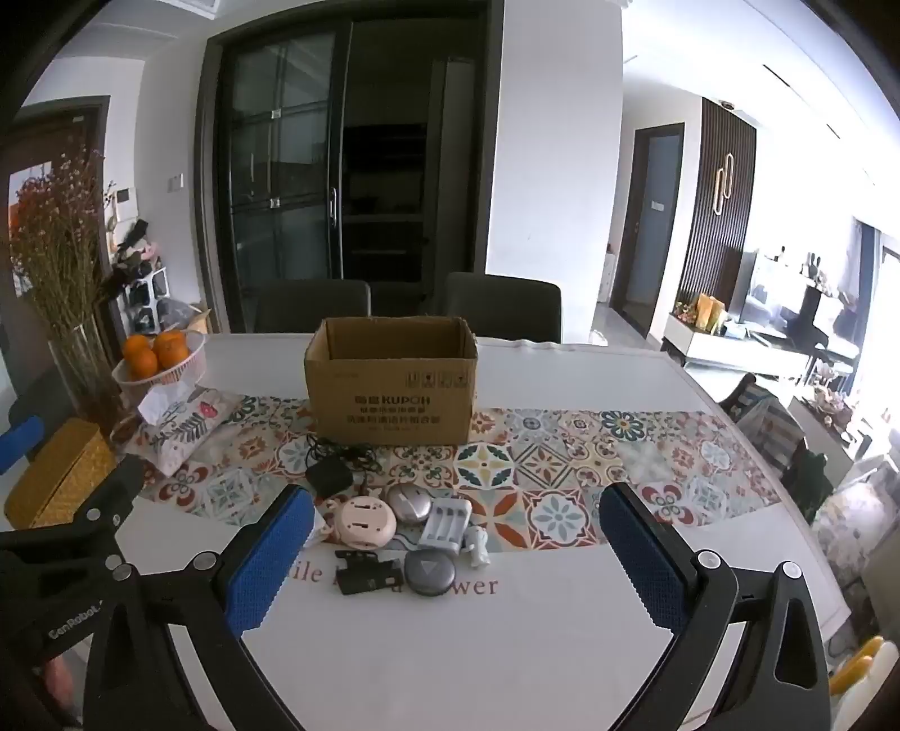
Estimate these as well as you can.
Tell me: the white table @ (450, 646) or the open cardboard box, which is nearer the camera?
the white table
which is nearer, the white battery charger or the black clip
the black clip
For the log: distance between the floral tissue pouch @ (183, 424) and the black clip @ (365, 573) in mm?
389 millimeters
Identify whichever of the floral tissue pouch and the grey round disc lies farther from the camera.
the floral tissue pouch
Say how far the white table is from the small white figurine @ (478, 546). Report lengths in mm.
119 millimeters
